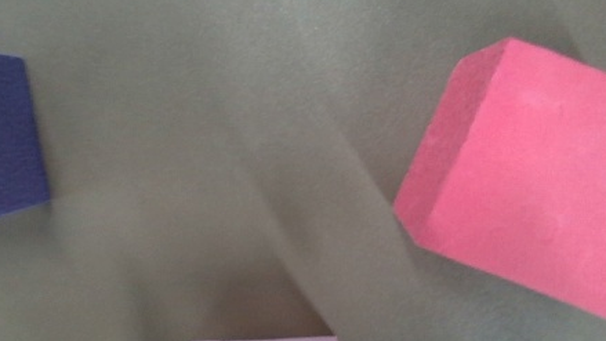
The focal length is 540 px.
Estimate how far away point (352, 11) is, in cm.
19.7
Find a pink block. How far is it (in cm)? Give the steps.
Position in the image: (547, 181)
Opposite edges: (514, 281), (597, 69)
Apparent size = √((597 - 514)² + (281 - 69)²) = 228 px
Actual size ≈ 5.9 cm
Depth = focal length × actual size / apparent size = 540 × 5.9 / 228 = 14.0 cm
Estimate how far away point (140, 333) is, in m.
0.228
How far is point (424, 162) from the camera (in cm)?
18.1
